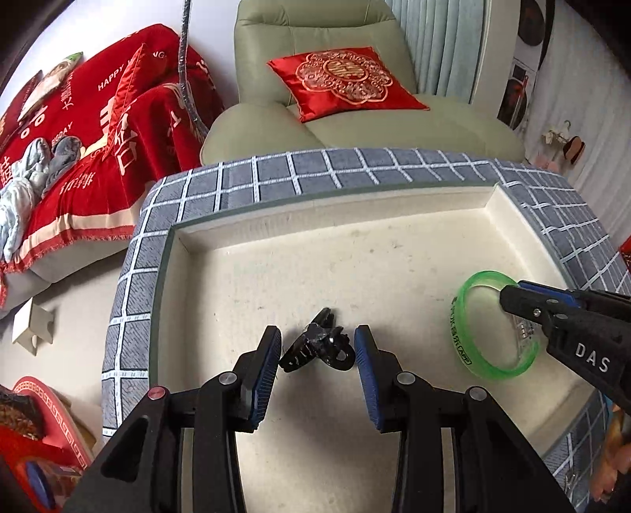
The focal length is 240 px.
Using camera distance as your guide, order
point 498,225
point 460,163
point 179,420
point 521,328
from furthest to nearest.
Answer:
point 460,163 > point 498,225 > point 521,328 > point 179,420

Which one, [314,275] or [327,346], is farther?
[314,275]

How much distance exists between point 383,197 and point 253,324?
0.420ft

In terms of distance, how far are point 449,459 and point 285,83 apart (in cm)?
91.6

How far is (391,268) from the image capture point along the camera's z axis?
162 millimetres

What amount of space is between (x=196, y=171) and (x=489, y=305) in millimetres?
318

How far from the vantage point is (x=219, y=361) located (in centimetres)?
12.7

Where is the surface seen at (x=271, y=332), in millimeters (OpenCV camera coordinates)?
(-22, 29, 109)

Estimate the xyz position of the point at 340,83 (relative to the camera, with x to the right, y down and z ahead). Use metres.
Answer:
(0.062, -0.539, 0.554)

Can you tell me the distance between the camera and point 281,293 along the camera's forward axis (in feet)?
0.503

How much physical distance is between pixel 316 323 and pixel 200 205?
0.168 m

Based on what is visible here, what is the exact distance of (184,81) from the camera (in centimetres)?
40.1

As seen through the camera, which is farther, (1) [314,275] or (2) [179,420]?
(1) [314,275]

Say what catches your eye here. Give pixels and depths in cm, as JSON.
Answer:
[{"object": "cream tray", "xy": [316, 257], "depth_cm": 16.9}, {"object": "black hair clip", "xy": [318, 343], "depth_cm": 11.3}]

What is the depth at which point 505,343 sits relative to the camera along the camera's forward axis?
0.125m

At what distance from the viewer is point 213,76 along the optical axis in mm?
901

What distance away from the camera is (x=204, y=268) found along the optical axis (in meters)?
0.165

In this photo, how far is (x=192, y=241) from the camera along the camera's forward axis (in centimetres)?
16.1
